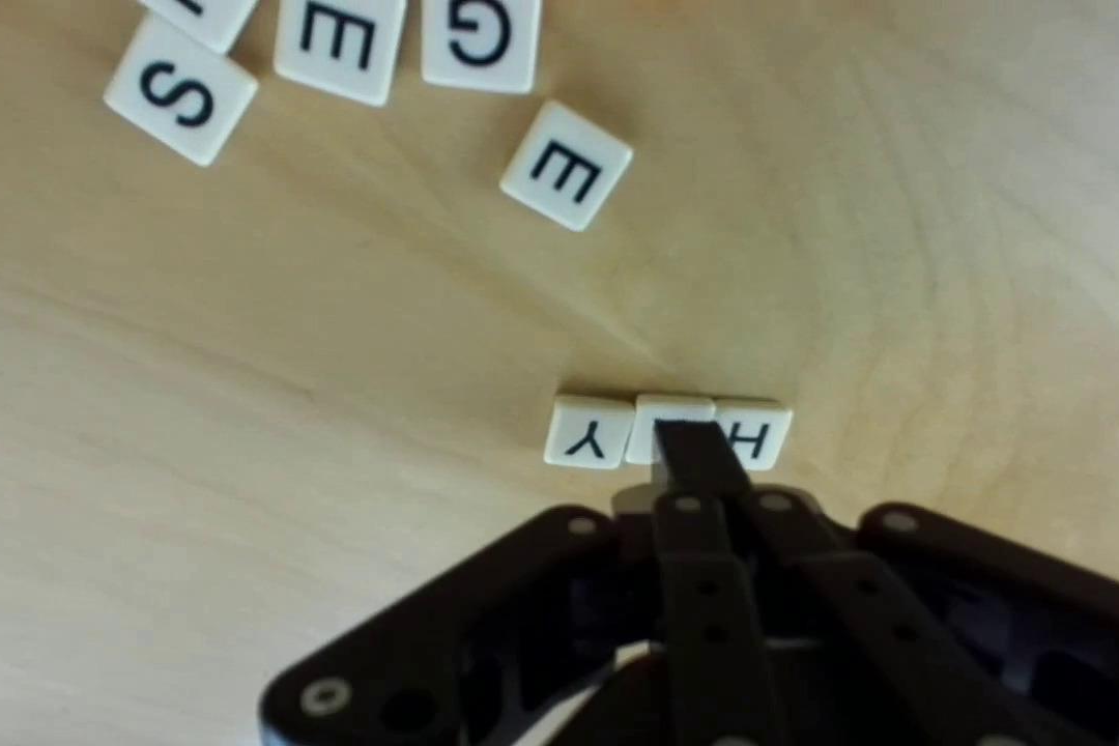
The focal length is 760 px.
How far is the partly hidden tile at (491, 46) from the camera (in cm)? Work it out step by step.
True size ≈ 1.9 cm
Edge pixels: (422, 46), (537, 46)
Size in pixels = 537 - 422 = 115 px
Distance from the camera = focal length × true size / size in pixels = 760 × 1.9 / 115 = 12.6 cm
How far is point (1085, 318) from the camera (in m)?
0.170
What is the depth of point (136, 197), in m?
0.142
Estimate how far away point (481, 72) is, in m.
0.128
